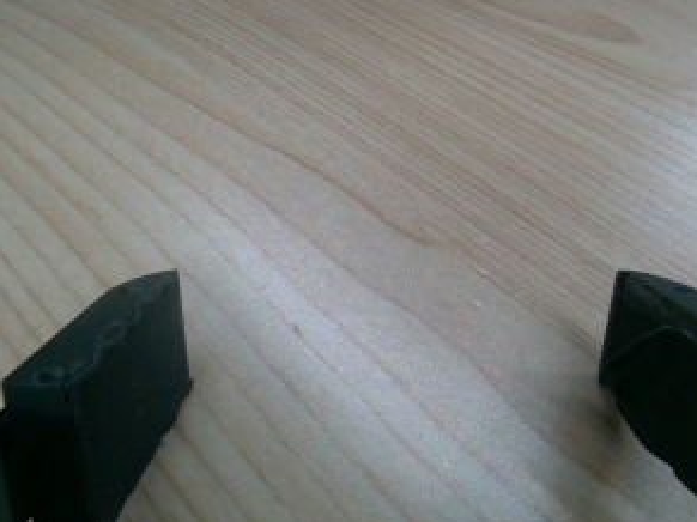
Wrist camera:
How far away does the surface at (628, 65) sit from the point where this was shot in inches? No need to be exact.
6

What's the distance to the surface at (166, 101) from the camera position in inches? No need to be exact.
5

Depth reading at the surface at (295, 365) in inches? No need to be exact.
4

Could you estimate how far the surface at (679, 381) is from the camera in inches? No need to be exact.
3

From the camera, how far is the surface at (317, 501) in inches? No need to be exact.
4

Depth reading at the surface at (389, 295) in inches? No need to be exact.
4

